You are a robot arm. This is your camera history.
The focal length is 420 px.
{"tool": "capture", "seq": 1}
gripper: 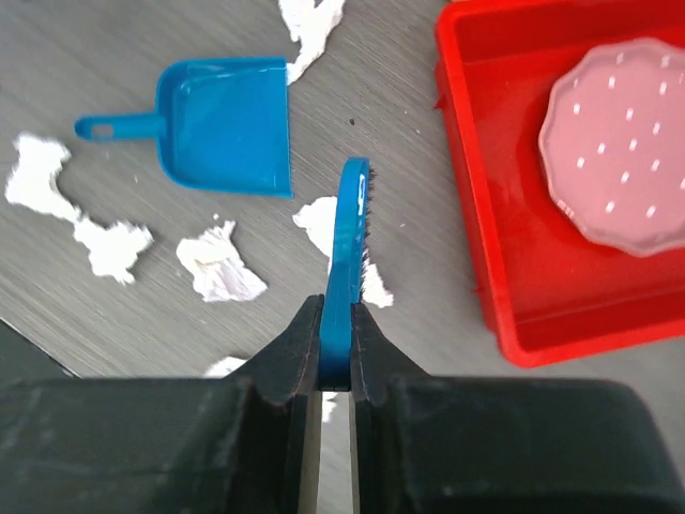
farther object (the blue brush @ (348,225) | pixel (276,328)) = pixel (276,328)
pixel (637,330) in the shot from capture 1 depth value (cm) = 33
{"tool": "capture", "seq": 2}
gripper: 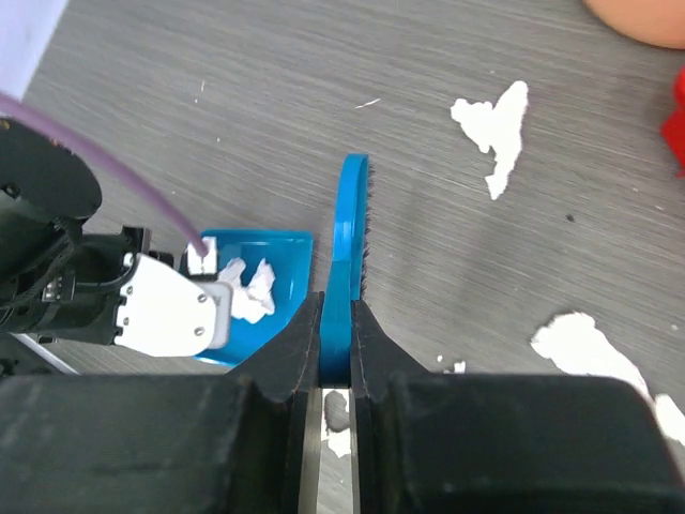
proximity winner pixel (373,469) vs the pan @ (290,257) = pixel (373,469)
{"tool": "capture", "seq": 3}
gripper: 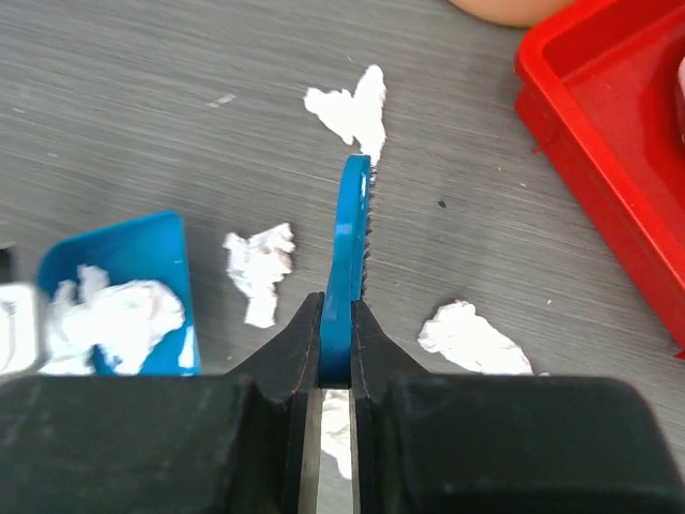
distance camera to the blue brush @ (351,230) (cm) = 16
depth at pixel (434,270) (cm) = 32
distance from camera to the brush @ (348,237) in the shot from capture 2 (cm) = 16
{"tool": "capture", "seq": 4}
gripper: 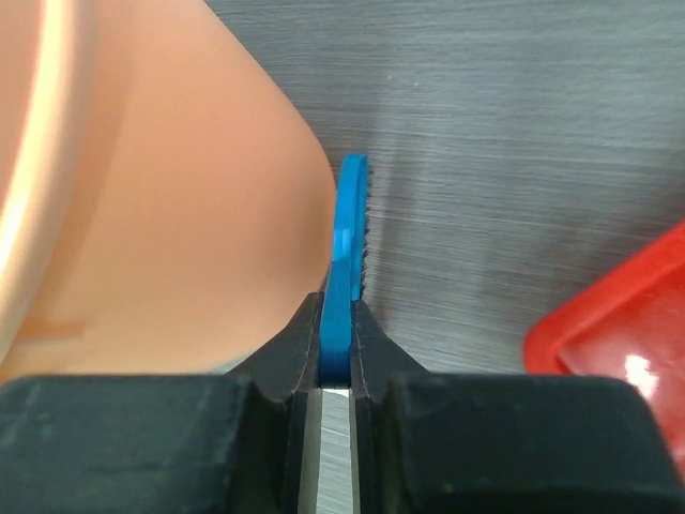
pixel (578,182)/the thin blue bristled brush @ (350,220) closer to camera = thin blue bristled brush @ (350,220)
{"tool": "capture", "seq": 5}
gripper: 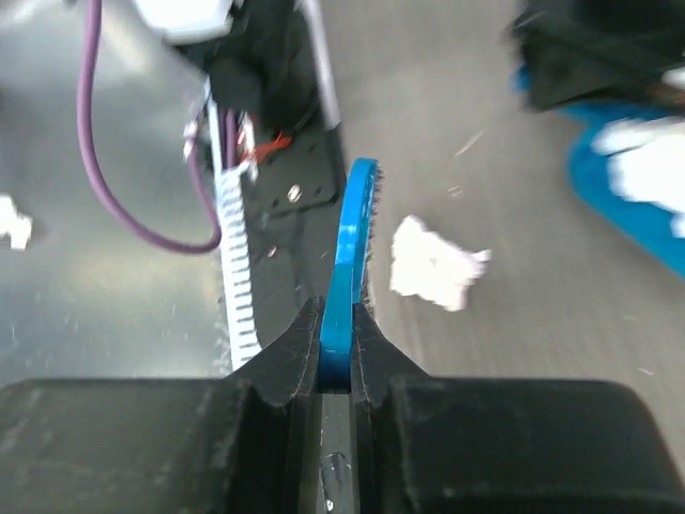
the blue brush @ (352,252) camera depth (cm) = 15
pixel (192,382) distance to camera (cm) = 3
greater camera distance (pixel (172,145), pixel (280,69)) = pixel (172,145)
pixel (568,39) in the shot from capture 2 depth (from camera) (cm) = 35
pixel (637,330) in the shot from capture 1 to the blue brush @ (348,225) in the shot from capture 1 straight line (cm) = 29
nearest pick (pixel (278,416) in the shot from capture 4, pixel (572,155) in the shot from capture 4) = pixel (278,416) in the shot from capture 4
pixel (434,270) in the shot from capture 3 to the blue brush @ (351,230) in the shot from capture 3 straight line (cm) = 17
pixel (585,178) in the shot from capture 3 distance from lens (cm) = 28
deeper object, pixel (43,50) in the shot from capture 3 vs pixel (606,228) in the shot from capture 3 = pixel (43,50) in the shot from capture 3
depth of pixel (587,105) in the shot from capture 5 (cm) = 27
